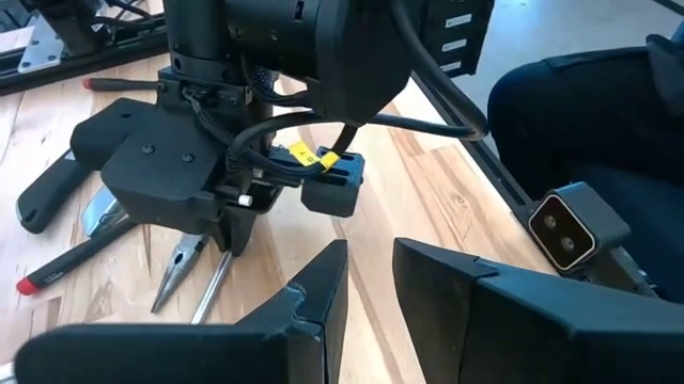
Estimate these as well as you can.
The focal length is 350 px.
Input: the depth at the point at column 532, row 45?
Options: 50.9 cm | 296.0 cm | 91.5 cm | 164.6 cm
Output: 164.6 cm
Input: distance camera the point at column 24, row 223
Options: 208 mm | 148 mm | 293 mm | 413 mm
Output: 293 mm
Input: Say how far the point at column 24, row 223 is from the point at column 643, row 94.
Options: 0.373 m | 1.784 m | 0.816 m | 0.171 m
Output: 0.816 m
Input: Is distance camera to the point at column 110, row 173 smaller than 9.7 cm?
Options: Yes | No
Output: No
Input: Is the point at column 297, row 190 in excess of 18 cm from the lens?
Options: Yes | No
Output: Yes
